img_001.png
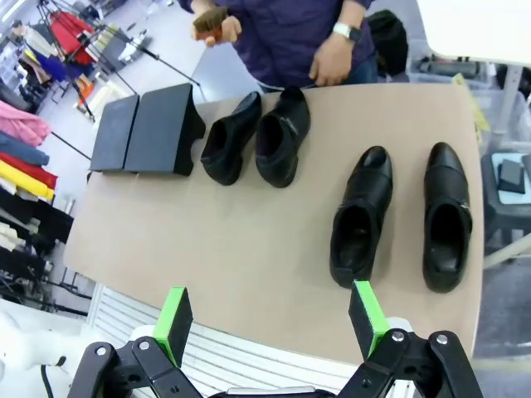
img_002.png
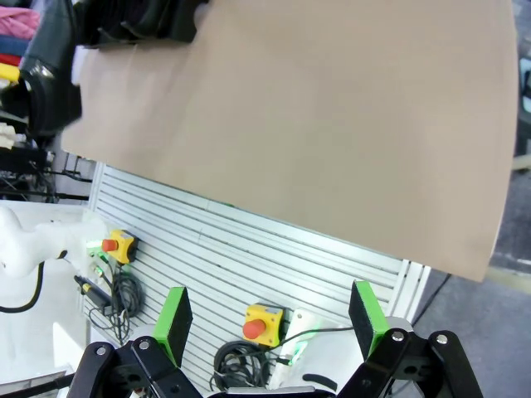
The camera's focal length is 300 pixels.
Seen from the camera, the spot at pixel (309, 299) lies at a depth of 62.3 centimetres.
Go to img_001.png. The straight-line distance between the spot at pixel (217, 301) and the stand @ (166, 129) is 45.7 centimetres.
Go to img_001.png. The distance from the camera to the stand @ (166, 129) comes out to 74.8 centimetres.
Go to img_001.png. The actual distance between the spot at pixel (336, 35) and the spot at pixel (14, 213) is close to 196.0 centimetres.
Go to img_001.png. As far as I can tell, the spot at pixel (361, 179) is 49.5 centimetres from the camera.
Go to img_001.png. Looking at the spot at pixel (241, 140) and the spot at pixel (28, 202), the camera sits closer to the spot at pixel (241, 140).
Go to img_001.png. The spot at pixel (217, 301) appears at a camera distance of 59.0 centimetres.
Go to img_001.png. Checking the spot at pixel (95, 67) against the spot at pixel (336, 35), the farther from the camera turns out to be the spot at pixel (95, 67).
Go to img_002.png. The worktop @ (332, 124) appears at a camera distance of 48.3 centimetres.
